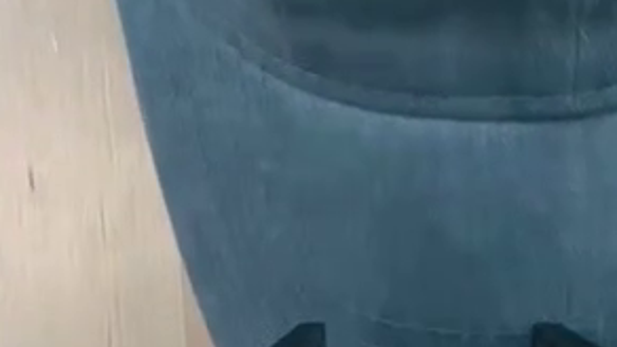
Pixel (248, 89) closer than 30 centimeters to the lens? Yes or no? yes
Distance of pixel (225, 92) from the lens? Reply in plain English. Close to 14.3 centimeters.
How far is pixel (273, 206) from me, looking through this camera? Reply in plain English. Somewhere near 13.9 centimeters.
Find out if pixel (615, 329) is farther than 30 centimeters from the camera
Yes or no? no
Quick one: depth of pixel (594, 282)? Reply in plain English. Depth: 12.5 centimeters.
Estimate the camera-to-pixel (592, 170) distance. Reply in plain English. About 12.8 centimeters.
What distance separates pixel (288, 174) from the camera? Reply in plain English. Around 13.9 centimeters.
